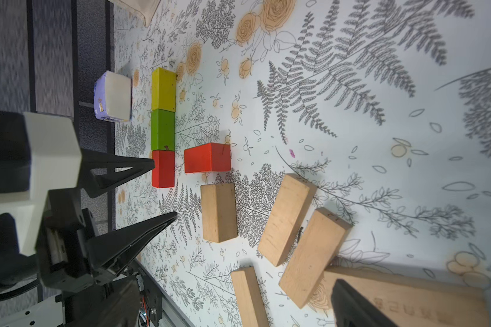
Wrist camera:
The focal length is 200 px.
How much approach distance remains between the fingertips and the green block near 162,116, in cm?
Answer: 26.3 cm from the fingertips.
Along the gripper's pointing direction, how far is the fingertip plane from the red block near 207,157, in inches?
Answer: 5.7 in in the pointing direction.
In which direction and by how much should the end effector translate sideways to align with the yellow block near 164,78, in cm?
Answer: Maybe 11.2 cm to the left.
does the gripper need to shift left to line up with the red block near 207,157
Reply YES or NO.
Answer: YES
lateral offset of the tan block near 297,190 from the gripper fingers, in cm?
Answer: 5.1 cm to the right, more or less.
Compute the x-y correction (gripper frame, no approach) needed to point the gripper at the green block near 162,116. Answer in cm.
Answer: Move the gripper 11.7 cm to the left and 2.7 cm up.
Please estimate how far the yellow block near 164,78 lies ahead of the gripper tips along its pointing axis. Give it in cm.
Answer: I'd say 28.4 cm.
